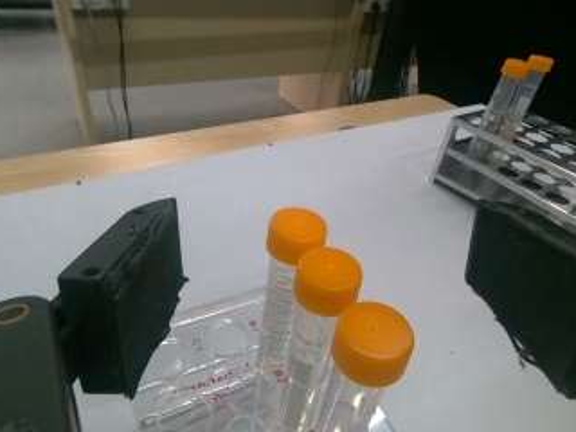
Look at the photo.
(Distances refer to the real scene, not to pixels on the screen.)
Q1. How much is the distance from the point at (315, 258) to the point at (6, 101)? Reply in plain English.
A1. Around 2513 mm.

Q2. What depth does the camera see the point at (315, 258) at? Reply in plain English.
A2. Close to 123 mm.

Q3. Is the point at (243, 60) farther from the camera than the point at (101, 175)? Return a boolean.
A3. True

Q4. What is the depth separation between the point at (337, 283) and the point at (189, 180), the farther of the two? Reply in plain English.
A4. 252 mm more distance.

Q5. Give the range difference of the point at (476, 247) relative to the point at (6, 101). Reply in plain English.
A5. About -1939 mm.

